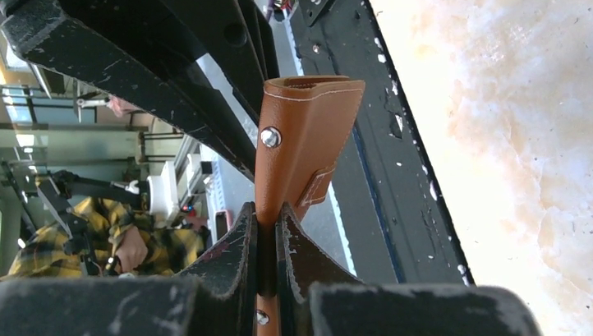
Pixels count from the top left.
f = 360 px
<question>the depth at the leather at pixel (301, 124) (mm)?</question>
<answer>Its depth is about 109 mm.</answer>
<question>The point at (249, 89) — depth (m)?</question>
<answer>It's roughly 0.139 m from the lens.</answer>
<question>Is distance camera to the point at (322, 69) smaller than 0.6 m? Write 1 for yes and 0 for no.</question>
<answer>1</answer>
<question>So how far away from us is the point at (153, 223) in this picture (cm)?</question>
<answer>Approximately 99.9 cm.</answer>
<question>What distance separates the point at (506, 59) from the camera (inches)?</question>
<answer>That's 8.9 in.</answer>
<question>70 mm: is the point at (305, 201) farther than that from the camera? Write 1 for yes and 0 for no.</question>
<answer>1</answer>
